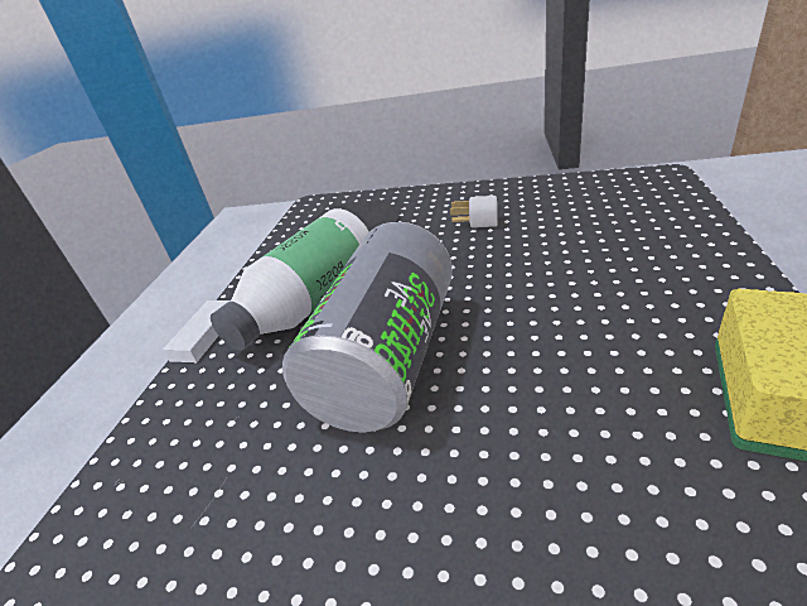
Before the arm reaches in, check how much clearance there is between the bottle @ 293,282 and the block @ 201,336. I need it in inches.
Approx. 0.9 inches.
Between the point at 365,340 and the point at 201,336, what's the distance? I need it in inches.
Approx. 6.5 inches.
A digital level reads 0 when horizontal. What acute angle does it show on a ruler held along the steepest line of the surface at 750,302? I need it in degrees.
Approx. 0°.
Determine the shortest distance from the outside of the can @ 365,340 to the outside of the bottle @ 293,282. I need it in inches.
Approx. 0.7 inches.
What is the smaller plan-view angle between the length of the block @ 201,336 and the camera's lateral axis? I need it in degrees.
Approx. 77°.
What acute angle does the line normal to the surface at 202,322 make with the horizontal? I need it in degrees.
Approx. 89°.
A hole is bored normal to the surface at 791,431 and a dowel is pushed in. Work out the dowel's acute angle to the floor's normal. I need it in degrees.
Approx. 90°.
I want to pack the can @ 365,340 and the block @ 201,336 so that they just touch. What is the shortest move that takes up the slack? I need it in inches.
Approx. 4.0 inches.
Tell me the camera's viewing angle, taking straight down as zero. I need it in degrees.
Approx. 55°.
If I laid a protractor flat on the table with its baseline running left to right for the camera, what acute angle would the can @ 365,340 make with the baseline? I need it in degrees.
Approx. 74°.
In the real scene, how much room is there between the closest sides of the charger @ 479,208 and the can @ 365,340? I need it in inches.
Approx. 4.1 inches.
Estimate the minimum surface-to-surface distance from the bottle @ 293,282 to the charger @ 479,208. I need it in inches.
Approx. 3.3 inches.
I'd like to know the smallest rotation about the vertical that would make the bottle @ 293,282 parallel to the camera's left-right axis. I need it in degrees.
Approx. 58°.
